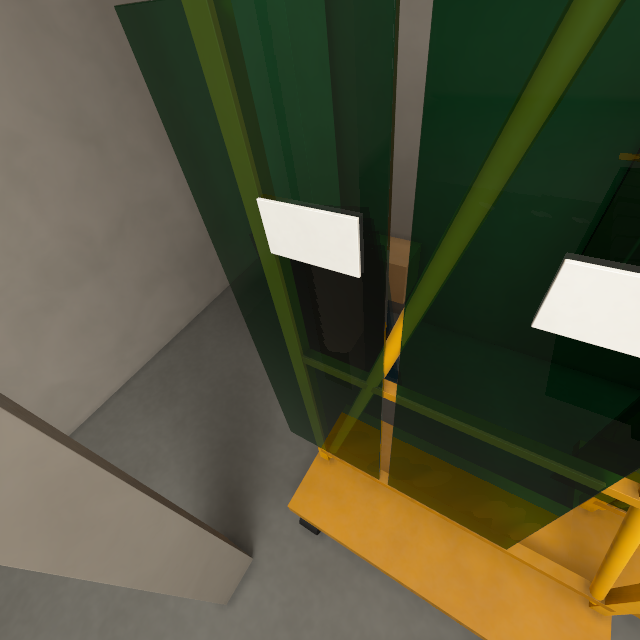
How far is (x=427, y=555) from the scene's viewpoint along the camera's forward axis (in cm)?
140.1

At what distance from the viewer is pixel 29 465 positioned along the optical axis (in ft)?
1.943

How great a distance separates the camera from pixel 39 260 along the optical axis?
1.775 m

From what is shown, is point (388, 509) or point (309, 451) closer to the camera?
point (388, 509)

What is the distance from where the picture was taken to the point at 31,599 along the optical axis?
1.627m

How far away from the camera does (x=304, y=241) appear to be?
66.8 centimetres

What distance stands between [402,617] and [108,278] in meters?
2.371

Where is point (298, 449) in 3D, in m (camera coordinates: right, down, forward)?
(-0.126, 0.759, 1.972)

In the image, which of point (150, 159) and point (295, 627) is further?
point (150, 159)

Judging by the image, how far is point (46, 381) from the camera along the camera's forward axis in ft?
6.531

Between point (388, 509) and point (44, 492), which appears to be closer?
point (44, 492)

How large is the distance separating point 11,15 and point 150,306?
61.68 inches

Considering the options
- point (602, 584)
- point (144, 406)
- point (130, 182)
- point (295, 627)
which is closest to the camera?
point (602, 584)

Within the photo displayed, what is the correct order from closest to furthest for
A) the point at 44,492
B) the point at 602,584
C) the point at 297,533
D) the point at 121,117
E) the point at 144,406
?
the point at 44,492 < the point at 602,584 < the point at 297,533 < the point at 121,117 < the point at 144,406

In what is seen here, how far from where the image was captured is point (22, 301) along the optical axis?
5.797 feet

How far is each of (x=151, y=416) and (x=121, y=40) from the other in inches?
85.57

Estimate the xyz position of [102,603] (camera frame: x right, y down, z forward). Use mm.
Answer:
(-1024, 1334, 1584)

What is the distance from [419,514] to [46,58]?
8.829 ft

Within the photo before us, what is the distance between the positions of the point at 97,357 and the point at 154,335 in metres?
0.415

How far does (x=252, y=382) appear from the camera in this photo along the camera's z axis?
2.328 metres

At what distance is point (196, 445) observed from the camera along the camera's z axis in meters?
2.063

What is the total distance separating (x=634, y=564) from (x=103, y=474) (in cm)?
188.9

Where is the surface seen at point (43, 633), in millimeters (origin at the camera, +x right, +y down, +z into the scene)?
(-1260, 1429, 1534)
